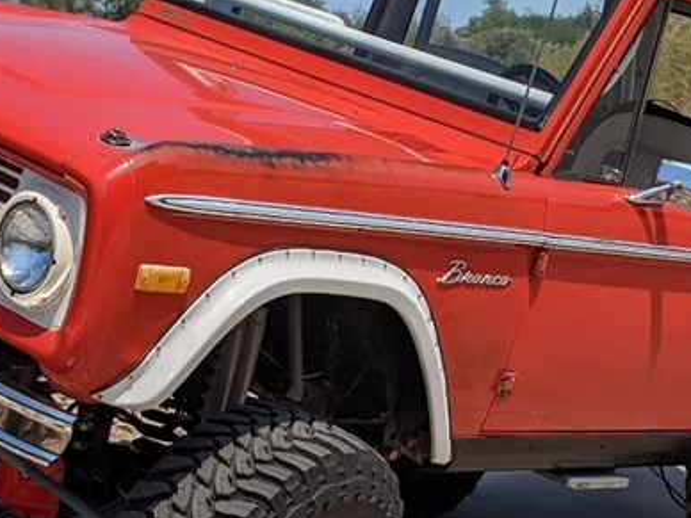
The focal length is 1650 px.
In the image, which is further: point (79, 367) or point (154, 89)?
point (154, 89)

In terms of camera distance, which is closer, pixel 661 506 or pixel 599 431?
pixel 599 431

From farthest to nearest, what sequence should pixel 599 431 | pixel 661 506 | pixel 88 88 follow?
pixel 661 506, pixel 599 431, pixel 88 88

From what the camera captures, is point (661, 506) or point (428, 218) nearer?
point (428, 218)

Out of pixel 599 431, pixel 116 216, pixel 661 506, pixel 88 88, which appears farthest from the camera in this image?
pixel 661 506

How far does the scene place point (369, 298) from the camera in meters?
3.71

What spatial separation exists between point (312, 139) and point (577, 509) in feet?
9.97

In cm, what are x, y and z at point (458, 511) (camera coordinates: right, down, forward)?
(44, 98, 634)

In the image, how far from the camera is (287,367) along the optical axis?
4.08 metres

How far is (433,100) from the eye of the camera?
4509 mm

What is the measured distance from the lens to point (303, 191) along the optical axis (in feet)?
11.6

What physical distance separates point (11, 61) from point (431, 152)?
3.45 feet

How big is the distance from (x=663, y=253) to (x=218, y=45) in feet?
4.77

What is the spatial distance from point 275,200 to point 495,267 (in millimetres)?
746

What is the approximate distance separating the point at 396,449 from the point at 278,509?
75cm

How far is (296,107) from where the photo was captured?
14.0ft

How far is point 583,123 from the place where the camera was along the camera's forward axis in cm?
436

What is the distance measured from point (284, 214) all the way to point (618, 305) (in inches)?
48.4

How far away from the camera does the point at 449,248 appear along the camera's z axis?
386cm

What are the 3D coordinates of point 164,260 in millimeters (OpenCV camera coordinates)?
(-362, 4, 3294)

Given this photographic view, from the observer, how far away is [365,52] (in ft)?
15.5

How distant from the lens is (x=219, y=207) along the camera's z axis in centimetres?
334

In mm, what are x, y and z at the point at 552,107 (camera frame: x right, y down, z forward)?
(543, -395, 4332)
